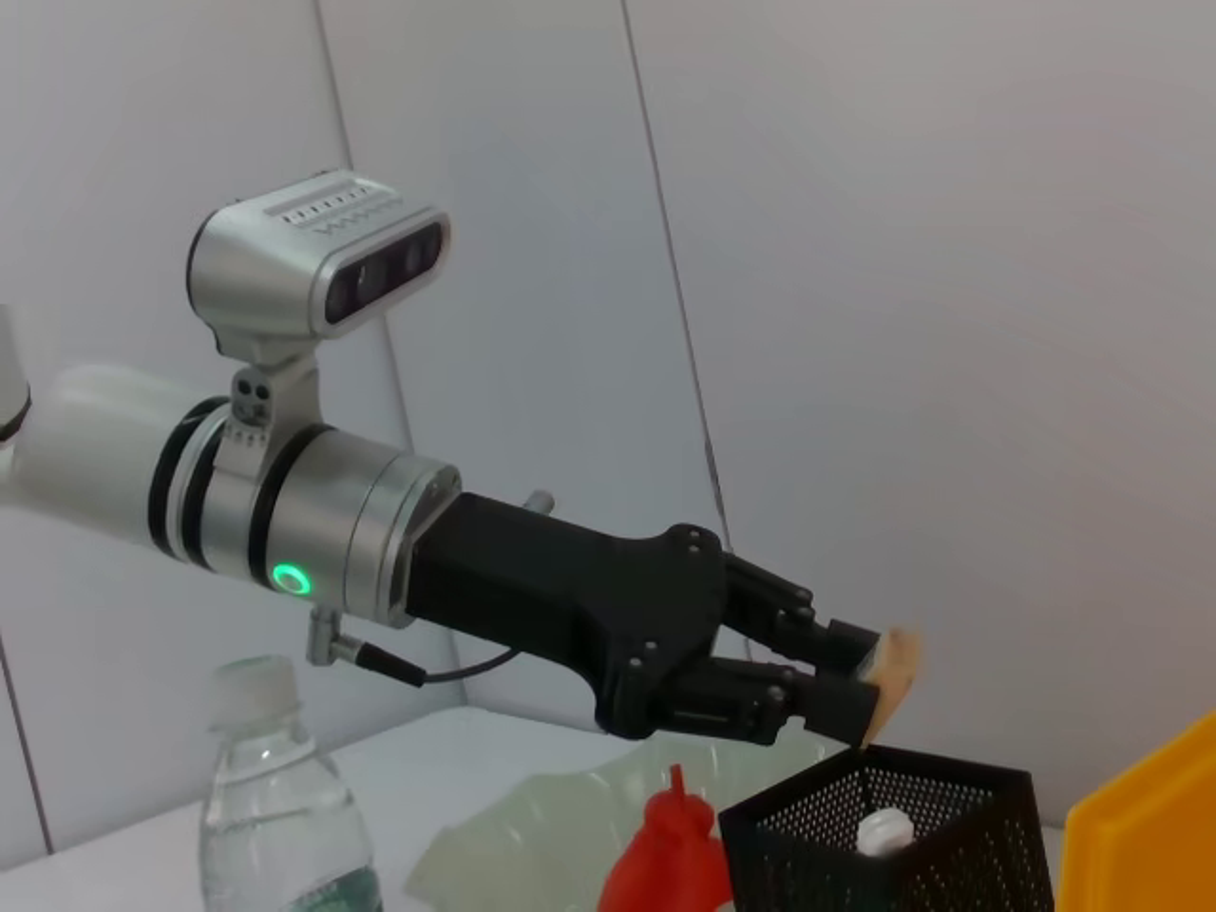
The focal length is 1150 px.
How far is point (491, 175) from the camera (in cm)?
83.1
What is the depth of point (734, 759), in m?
0.602
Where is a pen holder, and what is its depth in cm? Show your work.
Position in the image: (808, 865)
Edge pixels: (721, 829), (1040, 829)
Span in pixels = 1040 - 721 = 319 px
True span ~ 10.1 cm
Depth = focal length * true span / span in pixels = 1150 * 10.1 / 319 = 36.4 cm
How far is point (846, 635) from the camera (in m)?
0.379
